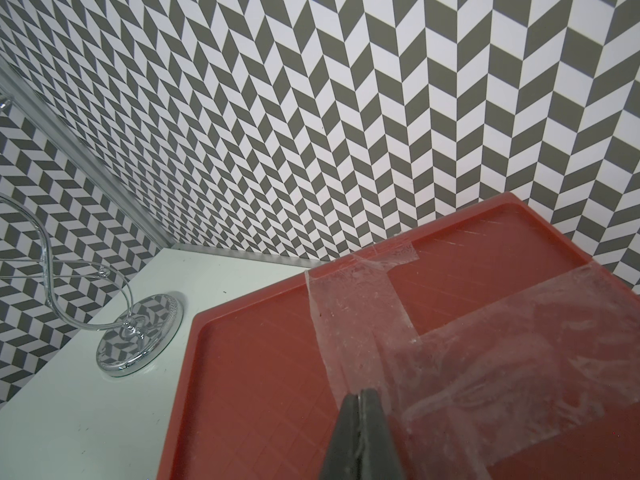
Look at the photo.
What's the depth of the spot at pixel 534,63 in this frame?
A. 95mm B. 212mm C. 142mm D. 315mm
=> B.
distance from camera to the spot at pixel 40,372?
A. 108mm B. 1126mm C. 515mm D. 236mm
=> C.
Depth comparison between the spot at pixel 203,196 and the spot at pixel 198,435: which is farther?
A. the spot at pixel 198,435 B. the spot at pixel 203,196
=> B.
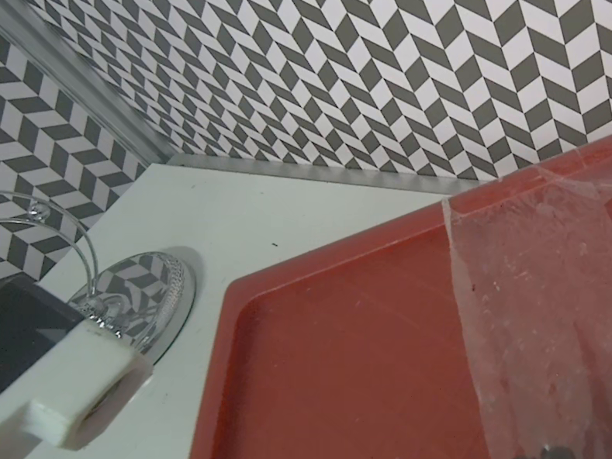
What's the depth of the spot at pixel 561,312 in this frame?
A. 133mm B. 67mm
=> A.
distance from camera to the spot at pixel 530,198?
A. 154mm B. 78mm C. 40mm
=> A.
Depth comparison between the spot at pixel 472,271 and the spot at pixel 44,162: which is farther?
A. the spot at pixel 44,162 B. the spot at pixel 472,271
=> A.
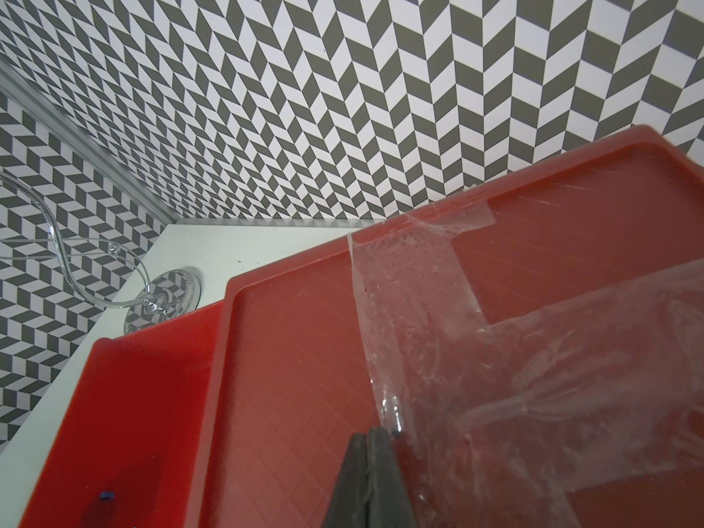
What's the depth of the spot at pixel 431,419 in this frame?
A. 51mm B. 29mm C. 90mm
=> C.
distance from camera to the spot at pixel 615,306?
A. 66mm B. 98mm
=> B.
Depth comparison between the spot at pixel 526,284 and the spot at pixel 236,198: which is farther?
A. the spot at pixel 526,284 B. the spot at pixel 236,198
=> B.
